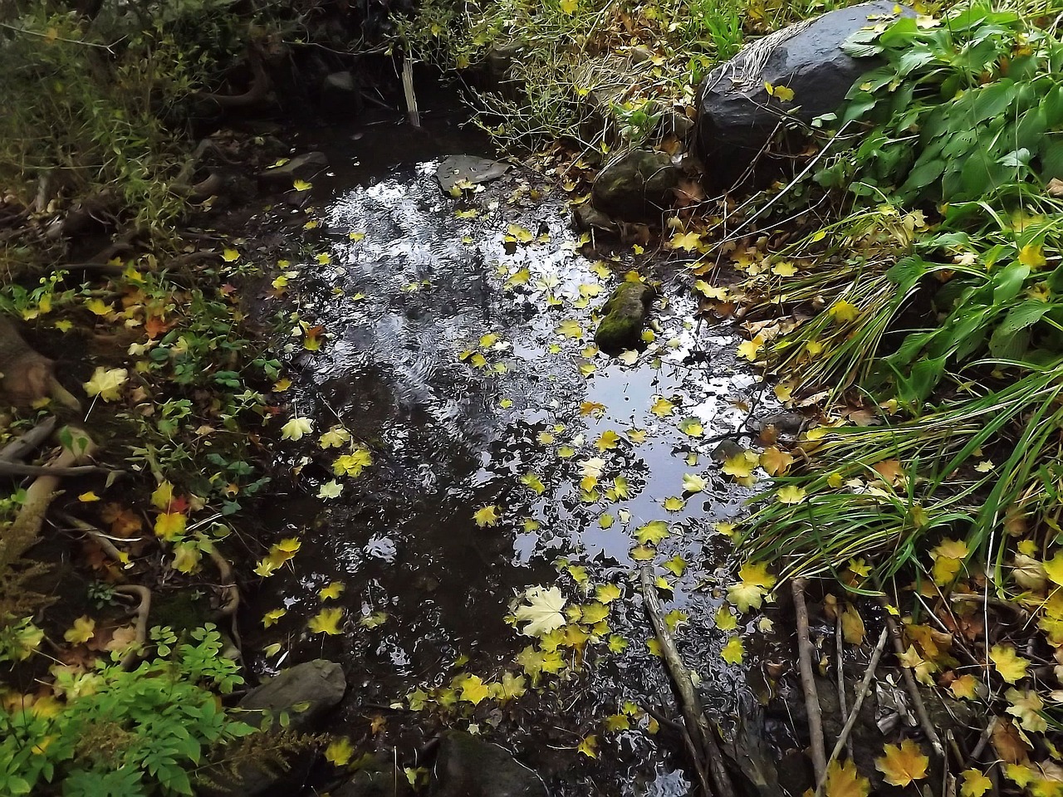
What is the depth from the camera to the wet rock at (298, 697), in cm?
212.3
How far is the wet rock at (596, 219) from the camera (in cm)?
428.1
